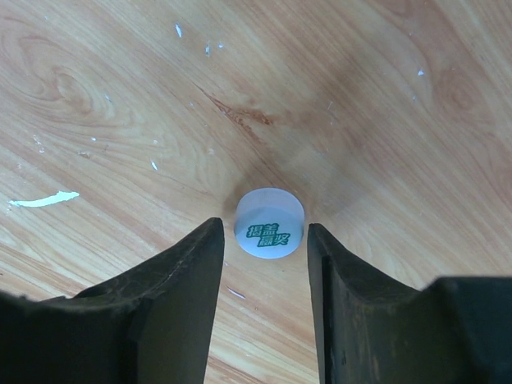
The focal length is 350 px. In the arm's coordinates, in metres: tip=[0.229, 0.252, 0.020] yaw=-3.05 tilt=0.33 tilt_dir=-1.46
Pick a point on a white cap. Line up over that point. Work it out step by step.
White cap: pixel (270, 215)
Where the gripper would land: (263, 227)
Offset right in the picture: about 0.003 m
Offset up in the picture: about 0.010 m
Picture right, in the arm's axes = (cos(yaw), sin(yaw)) = (cos(-3.05), sin(-3.05)) = (-0.996, -0.091)
Picture up, in the arm's axes = (-sin(yaw), cos(yaw)) = (0.091, -0.996)
Move = offset right * picture right + offset up * picture up = 0.003 * (-0.996, -0.091) + 0.010 * (0.091, -0.996) = (-0.002, -0.010) m
Goal = tip + move = (0.229, 0.252) + (-0.002, -0.010) = (0.227, 0.242) m
Distance to move = sqrt((-0.002)^2 + (-0.010)^2) = 0.010 m
Lined up already (within 0.02 m)? 0.010 < 0.02, so yes
